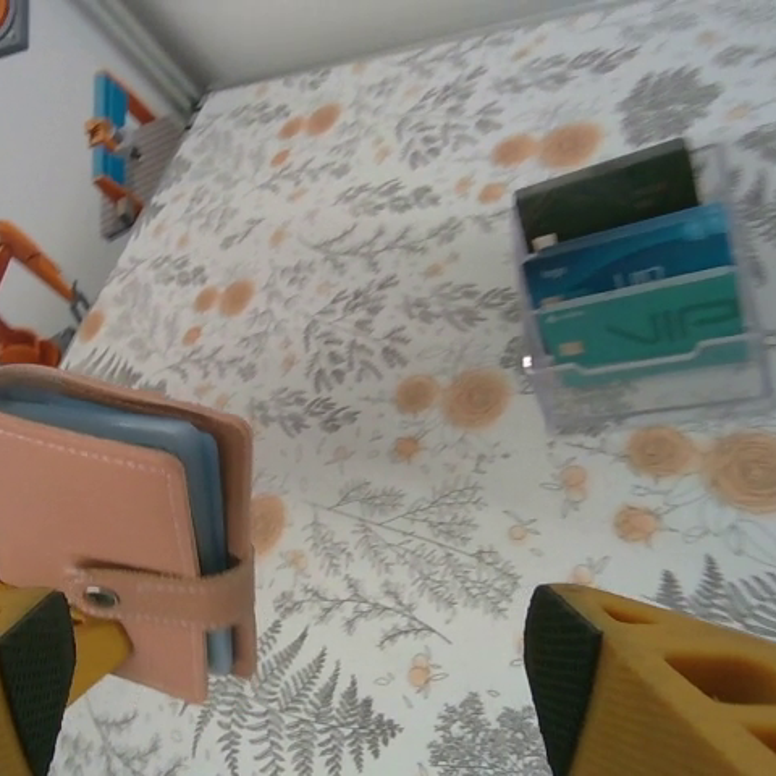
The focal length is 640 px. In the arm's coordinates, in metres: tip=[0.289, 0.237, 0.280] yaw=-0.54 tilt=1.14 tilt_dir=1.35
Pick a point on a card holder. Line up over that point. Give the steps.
Card holder: at (91, 521)
Going straight down, the gripper lands at: (643, 734)
Offset right in the image ≈ -0.078 m
Offset up in the image ≈ 0.039 m
Image right, in the arm's axes = (cos(yaw), sin(yaw)) = (cos(-0.54), sin(-0.54)) = (0.858, -0.514)
Image up, in the arm's axes = (-sin(yaw), cos(yaw)) = (0.514, 0.858)
Move = offset right · image right + offset up · image up = -0.078 · (0.858, -0.514) + 0.039 · (0.514, 0.858) = (-0.047, 0.074) m
Target = tip + move = (0.289, 0.237) + (-0.047, 0.074) = (0.242, 0.311) m
Distance to move = √((-0.047)² + 0.074²) = 0.088 m
Lined up before moving (within 0.02 m)? 0.088 ≥ 0.02, so no
